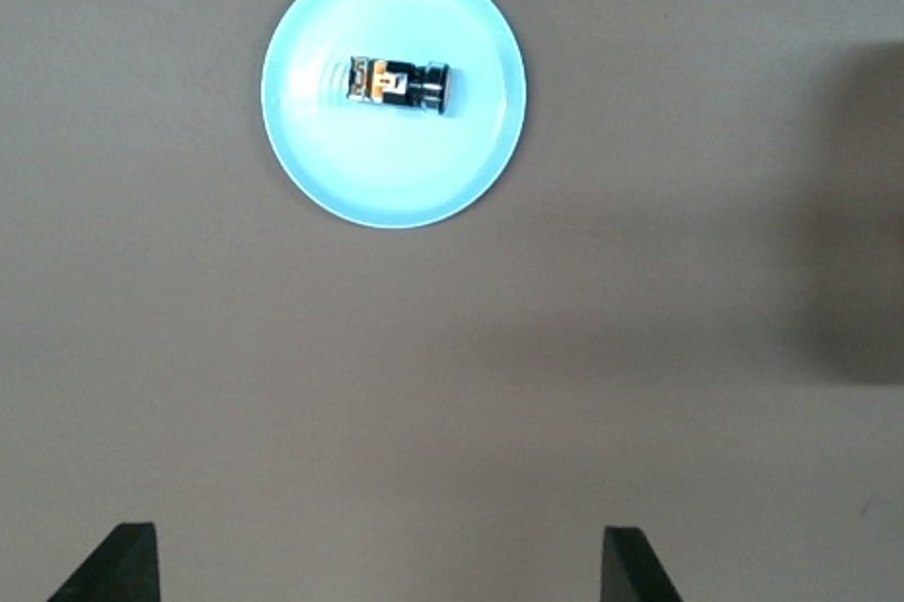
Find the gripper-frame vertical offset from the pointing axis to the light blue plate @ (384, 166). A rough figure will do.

Up: 11 cm.

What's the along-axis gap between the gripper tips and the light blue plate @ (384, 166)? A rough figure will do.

40 cm.

